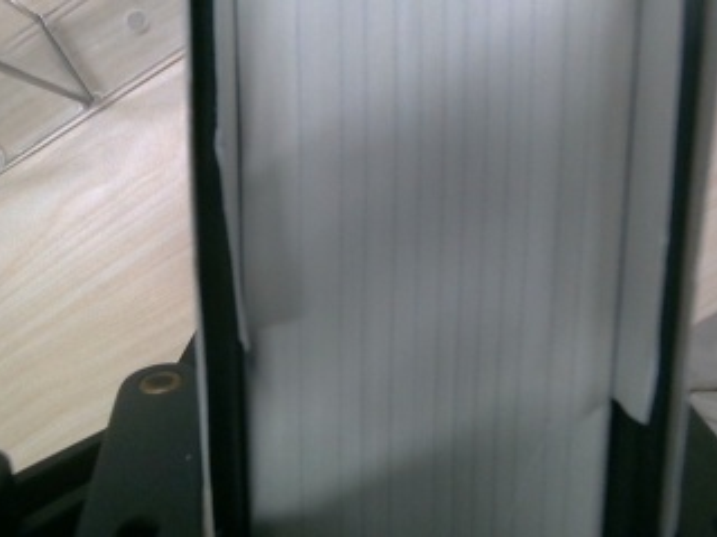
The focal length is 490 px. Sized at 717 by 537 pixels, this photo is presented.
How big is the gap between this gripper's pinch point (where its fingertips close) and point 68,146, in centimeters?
20.0

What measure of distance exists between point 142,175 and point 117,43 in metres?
0.06

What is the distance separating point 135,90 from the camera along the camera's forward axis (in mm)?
233

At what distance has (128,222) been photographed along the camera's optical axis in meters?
0.24

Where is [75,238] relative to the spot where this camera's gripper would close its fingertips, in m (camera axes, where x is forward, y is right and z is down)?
(0.126, -0.147, -0.023)

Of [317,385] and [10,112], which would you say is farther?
[10,112]

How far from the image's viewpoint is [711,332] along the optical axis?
15.46 inches

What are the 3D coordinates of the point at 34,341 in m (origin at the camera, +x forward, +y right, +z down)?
(0.244, -0.171, 0.039)

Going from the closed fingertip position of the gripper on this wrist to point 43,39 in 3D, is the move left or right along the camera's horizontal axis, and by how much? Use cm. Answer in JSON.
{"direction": "left", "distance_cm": 15.2}

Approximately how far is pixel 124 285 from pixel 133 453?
0.697 feet

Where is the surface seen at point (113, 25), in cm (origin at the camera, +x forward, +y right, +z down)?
(22.6, -11.9, -11.8)

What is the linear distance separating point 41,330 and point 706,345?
0.46 metres

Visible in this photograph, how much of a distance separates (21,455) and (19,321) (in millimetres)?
77

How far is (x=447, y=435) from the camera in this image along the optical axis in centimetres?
6.1

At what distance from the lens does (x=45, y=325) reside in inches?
9.61

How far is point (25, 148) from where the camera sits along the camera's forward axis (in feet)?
0.75

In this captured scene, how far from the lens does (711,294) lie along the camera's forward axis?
29.5 centimetres

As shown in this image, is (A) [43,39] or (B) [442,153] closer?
(B) [442,153]

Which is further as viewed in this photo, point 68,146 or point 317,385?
point 68,146

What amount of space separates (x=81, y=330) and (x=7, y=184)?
0.269ft

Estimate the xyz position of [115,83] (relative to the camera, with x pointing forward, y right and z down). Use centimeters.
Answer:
(23.1, -12.0, -9.1)

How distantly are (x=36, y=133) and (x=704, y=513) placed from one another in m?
0.28

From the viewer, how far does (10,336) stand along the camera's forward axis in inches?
9.51

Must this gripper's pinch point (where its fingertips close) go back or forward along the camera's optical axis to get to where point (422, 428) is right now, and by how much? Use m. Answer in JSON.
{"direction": "back", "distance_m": 0.053}

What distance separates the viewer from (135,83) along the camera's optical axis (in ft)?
0.76
